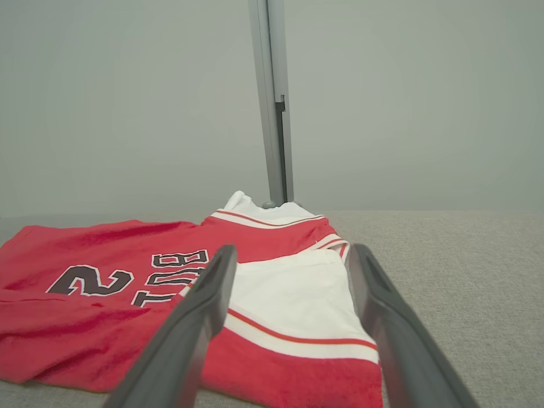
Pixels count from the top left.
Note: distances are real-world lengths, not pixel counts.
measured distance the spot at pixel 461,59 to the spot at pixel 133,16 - 705 mm
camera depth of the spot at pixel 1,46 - 730 mm
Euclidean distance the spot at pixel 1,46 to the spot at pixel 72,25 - 223 mm
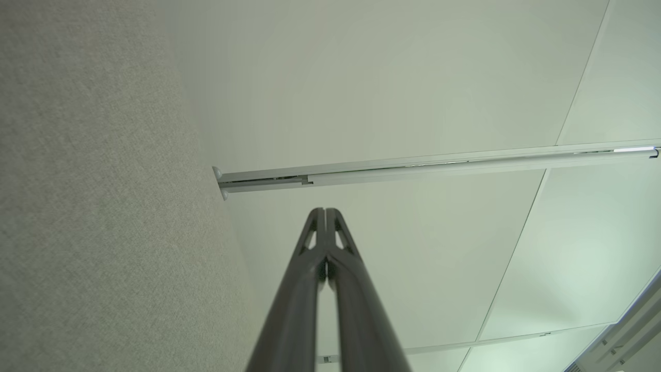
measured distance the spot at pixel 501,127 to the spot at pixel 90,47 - 869 mm
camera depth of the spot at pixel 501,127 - 720 mm
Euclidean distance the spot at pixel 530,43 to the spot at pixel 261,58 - 667 mm
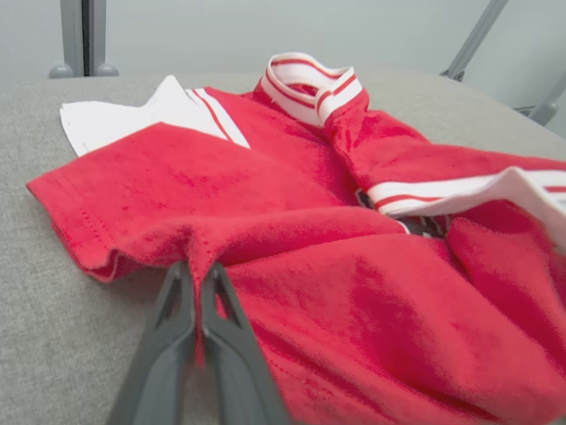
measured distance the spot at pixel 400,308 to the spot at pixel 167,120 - 178 mm
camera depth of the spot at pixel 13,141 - 194 mm
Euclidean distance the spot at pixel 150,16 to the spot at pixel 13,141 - 480 mm
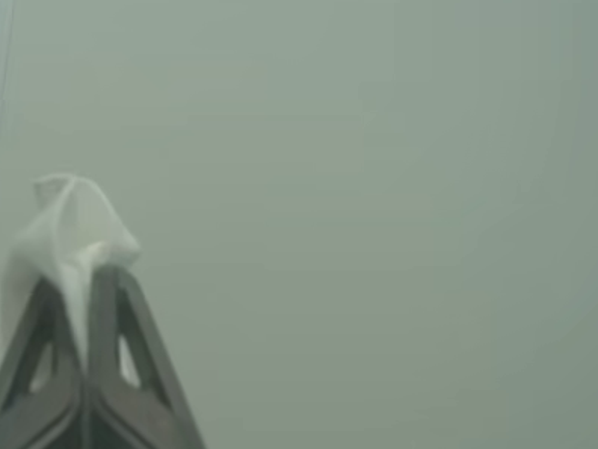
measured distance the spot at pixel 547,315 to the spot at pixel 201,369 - 301 mm
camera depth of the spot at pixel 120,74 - 687 mm
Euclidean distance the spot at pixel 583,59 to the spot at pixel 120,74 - 424 mm
